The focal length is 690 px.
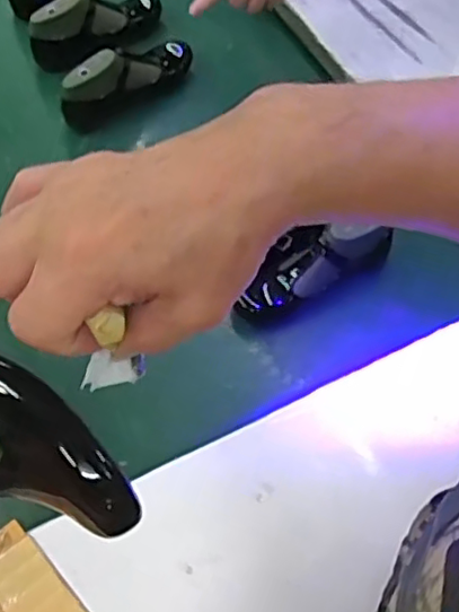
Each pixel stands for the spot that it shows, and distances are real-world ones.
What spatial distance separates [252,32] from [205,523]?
75.4 centimetres

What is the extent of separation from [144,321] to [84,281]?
0.127 feet

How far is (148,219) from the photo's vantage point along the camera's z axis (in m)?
0.274

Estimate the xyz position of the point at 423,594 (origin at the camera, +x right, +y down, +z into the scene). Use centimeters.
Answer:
(9.7, 14.4, 34.2)

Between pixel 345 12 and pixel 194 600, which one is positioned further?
pixel 345 12

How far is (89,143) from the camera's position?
1.044 metres

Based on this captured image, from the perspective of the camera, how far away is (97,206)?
27.9 centimetres

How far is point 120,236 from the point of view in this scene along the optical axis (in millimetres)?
271

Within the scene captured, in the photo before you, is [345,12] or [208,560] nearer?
[208,560]

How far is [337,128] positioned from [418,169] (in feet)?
0.140

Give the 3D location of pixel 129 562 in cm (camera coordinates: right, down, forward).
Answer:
(-9.7, 24.9, 64.6)

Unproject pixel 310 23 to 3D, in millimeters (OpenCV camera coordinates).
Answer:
(114, -401, 1052)

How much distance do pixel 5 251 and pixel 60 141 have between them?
80.3 cm

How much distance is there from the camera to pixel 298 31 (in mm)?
1082

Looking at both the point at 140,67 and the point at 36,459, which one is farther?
the point at 140,67

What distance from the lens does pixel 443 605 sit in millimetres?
314

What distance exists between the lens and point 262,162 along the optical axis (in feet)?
0.933

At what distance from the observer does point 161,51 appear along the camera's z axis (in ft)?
3.284

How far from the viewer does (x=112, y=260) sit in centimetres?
27.1

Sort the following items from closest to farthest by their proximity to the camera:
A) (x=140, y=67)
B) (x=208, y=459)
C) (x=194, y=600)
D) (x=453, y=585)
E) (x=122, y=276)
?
(x=122, y=276)
(x=453, y=585)
(x=194, y=600)
(x=208, y=459)
(x=140, y=67)

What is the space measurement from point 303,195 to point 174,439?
530mm

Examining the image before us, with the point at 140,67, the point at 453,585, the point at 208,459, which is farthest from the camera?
the point at 140,67

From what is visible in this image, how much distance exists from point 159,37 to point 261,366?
0.568 meters
